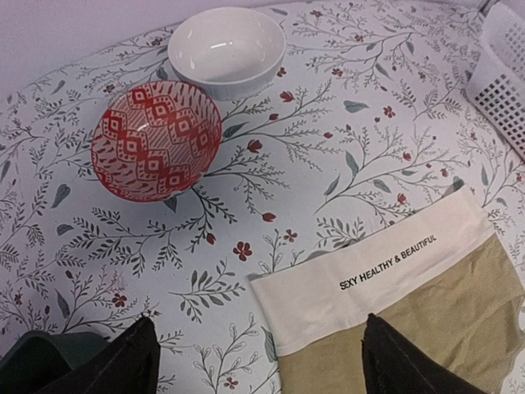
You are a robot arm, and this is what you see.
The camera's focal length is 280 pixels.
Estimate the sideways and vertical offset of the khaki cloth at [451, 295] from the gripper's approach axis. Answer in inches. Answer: right: 8.1 inches; down: 4.5 inches
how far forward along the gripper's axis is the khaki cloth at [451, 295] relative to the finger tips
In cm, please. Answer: 10.8 centimeters
